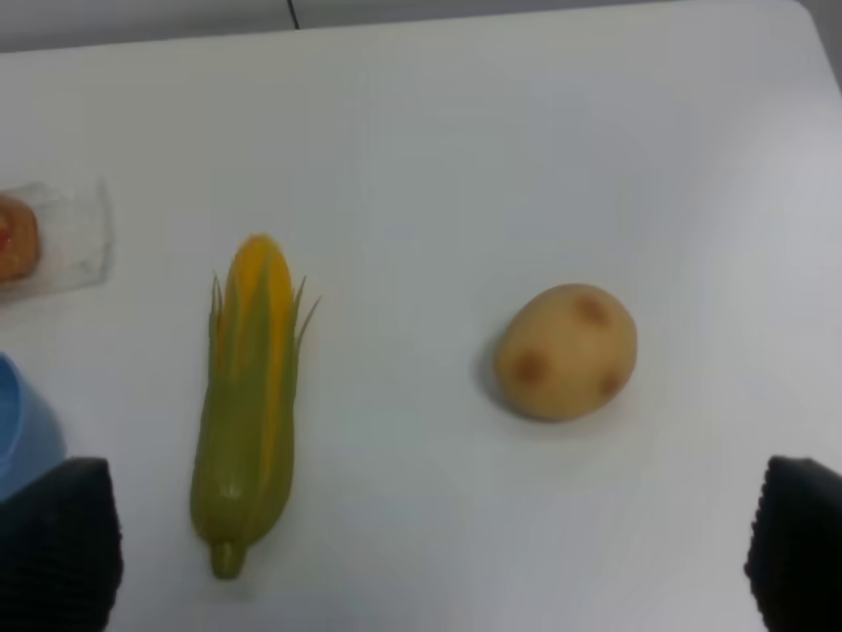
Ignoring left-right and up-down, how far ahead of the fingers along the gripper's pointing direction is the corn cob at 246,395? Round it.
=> around 26 cm
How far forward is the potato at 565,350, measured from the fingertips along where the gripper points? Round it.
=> around 25 cm
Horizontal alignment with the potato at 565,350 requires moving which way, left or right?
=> right
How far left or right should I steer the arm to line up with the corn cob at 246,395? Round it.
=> 9 cm to the left
